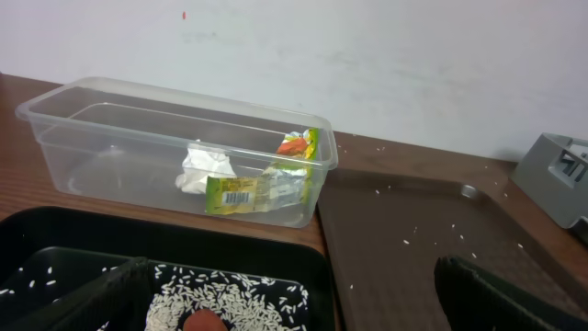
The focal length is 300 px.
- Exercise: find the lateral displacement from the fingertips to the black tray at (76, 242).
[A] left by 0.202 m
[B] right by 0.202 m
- A
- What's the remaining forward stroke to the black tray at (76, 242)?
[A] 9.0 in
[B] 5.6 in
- B
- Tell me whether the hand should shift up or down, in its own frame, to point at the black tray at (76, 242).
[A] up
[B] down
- B
